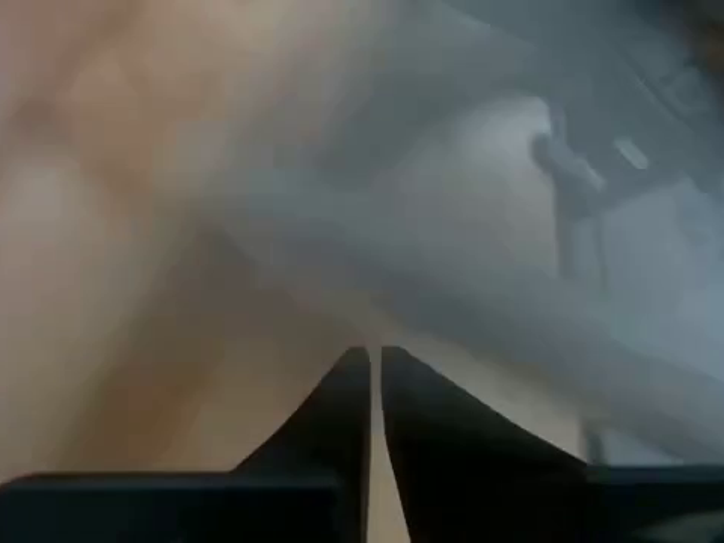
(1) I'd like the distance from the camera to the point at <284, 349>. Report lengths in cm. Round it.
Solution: 14
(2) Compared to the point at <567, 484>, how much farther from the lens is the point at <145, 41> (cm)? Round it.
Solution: 11
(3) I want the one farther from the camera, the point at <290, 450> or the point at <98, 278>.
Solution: point at <98, 278>
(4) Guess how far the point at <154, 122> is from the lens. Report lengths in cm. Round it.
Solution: 14
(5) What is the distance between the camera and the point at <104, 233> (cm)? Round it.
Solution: 12
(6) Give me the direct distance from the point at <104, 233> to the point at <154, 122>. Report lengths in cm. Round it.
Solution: 4
